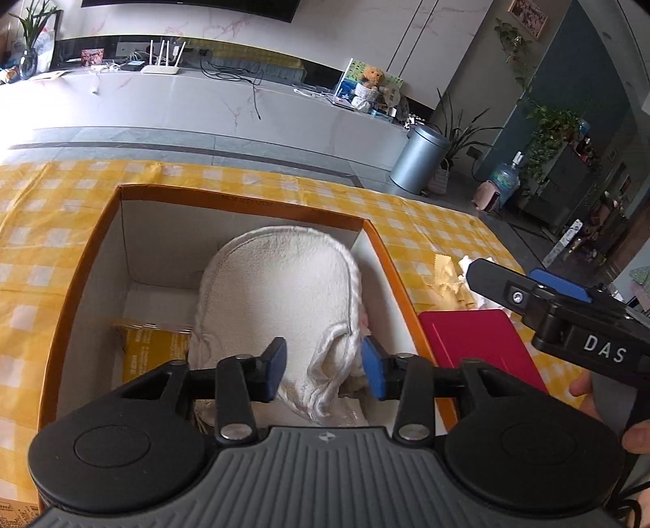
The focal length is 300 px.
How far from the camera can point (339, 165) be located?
1.642m

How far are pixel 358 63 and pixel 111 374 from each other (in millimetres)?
1890

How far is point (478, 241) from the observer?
2.051 ft

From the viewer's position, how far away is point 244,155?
1.351m

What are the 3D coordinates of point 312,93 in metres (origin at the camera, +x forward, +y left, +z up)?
(1.517, 0.081, 1.016)

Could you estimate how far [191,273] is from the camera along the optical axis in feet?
0.845

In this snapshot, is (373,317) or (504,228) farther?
(504,228)

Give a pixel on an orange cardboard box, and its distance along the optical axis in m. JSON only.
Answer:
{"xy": [98, 228], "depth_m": 0.147}

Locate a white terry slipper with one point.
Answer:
(280,293)

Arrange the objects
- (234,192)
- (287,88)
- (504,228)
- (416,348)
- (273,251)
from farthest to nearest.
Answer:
(504,228) → (287,88) → (234,192) → (273,251) → (416,348)

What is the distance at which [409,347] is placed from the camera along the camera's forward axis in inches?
7.62

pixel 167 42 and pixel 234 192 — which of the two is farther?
pixel 167 42

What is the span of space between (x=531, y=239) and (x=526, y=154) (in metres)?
0.815

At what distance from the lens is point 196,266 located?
0.252 metres

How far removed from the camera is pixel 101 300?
157mm

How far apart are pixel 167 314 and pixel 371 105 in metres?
1.770

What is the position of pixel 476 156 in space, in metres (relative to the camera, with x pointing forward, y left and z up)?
(2.285, -1.309, 1.001)

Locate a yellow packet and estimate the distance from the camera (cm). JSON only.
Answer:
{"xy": [150, 349], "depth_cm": 17.7}

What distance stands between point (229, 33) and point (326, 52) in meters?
0.564

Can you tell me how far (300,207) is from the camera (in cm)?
23.4
